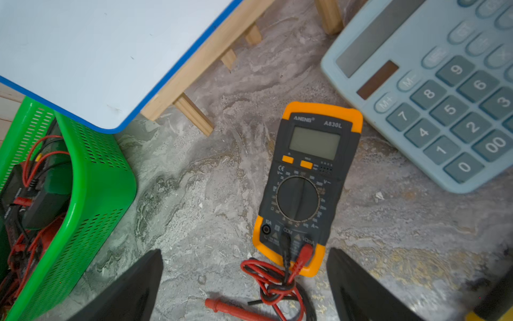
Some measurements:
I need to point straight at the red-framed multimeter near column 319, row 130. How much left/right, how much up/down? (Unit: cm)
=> right by 6.6 centimetres, then up by 3.5 centimetres
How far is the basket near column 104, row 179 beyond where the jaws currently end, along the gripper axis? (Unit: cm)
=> 14.2 centimetres
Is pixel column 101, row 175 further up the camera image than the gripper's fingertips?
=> yes
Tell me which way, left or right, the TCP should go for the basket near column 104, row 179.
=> left
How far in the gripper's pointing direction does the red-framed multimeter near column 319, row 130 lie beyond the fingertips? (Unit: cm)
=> 9.6 centimetres
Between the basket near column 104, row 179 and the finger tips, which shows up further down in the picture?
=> the finger tips
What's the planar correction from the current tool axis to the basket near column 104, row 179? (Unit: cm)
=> left by 19.5 centimetres, then down by 4.6 centimetres
